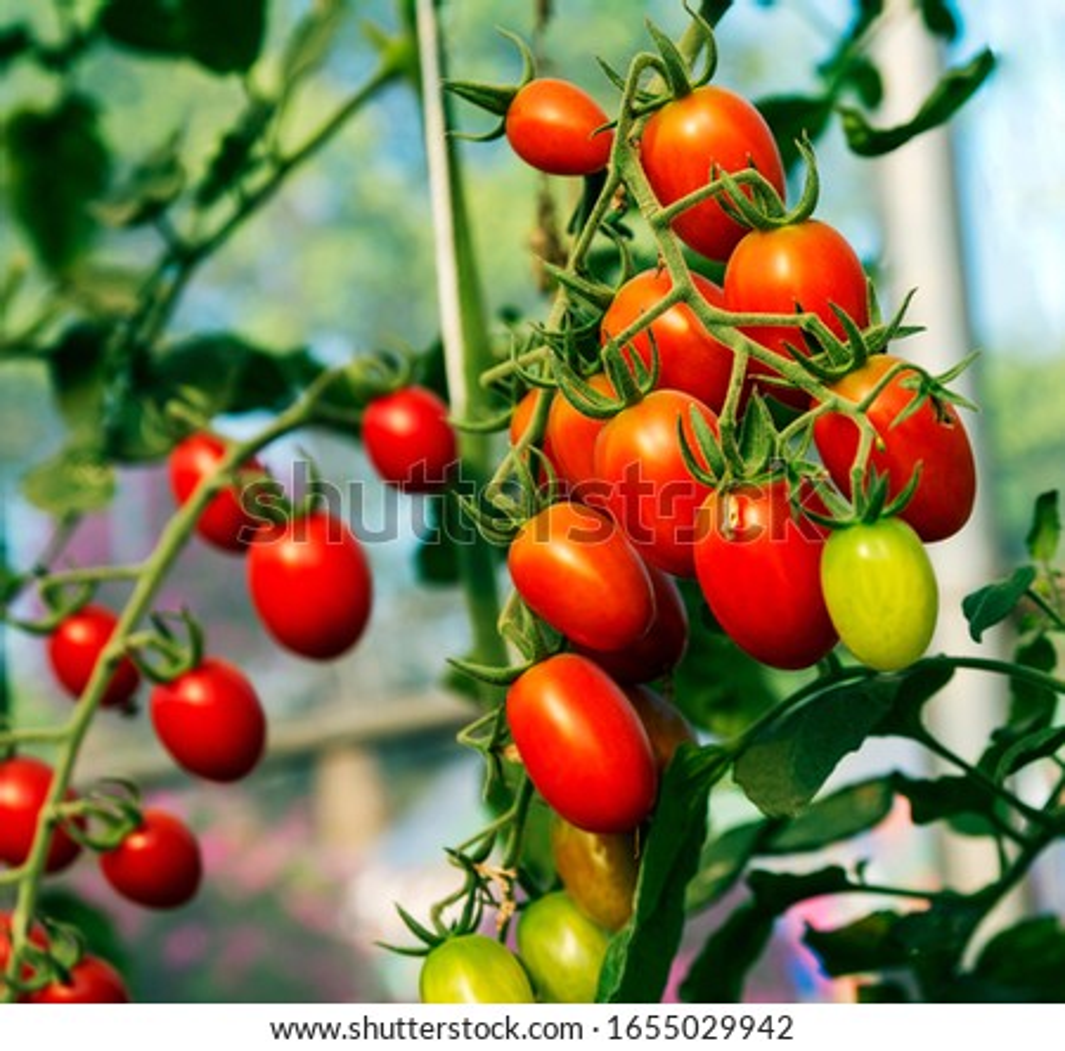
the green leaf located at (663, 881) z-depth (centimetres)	57
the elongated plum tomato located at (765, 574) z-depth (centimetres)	52
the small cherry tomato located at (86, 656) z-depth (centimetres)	76
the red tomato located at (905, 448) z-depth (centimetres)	52
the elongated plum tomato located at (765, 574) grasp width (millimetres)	25
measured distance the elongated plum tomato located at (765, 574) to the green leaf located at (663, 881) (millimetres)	84
